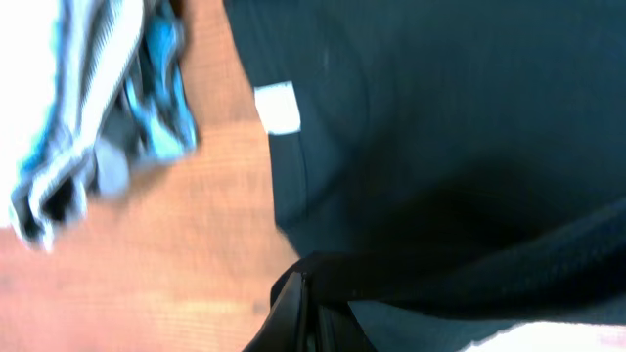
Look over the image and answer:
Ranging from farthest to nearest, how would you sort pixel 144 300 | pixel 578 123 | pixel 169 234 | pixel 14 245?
pixel 14 245 → pixel 144 300 → pixel 169 234 → pixel 578 123

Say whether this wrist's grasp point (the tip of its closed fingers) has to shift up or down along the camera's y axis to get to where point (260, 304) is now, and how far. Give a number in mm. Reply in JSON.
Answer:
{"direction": "down", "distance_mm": 82}

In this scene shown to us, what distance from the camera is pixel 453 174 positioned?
215mm

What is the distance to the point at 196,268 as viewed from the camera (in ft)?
1.001

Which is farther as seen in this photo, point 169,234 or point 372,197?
point 169,234

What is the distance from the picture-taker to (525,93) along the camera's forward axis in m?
0.193

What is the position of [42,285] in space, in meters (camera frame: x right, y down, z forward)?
(-0.339, 0.135, 0.392)

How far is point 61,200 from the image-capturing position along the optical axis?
0.219 m

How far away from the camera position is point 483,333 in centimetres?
22.1

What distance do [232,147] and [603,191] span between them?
25.6cm

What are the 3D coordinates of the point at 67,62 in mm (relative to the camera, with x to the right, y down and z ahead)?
(-155, -72, 197)

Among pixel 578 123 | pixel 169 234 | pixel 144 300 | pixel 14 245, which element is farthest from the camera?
pixel 14 245

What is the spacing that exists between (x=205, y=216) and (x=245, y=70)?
13.4cm

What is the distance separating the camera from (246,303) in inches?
11.54

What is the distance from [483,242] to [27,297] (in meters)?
0.535

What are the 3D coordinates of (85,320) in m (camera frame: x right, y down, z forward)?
(-0.275, 0.172, 0.378)

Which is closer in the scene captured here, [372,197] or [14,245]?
[372,197]

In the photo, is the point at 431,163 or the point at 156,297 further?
the point at 156,297

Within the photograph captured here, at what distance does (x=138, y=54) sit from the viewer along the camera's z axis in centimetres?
22.3

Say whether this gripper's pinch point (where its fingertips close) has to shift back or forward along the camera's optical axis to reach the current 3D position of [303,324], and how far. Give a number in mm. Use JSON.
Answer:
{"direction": "back", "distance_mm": 23}

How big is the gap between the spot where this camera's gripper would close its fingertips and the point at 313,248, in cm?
16.4

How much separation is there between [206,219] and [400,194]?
0.567 feet

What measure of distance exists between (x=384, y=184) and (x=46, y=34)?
0.766 ft

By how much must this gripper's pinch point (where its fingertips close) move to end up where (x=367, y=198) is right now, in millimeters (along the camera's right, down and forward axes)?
(40, -18, 141)

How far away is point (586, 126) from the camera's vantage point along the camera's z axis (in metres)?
0.185

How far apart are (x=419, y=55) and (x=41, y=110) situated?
249 mm

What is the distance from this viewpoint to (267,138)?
0.254 metres
